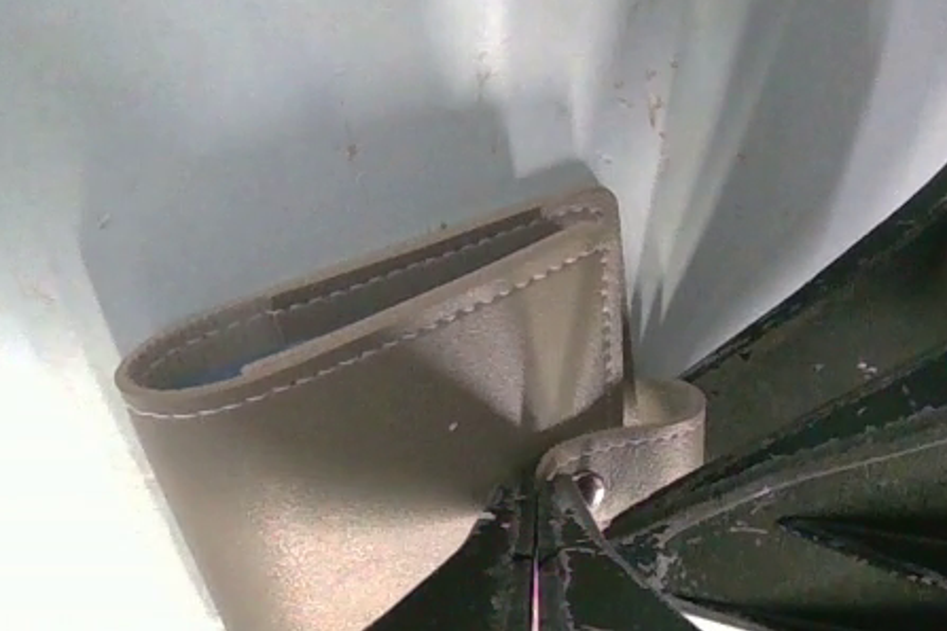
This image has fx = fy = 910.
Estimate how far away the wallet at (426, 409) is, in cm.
13.5
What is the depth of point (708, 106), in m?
0.15
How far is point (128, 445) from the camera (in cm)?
13.0
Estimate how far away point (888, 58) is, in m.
0.17
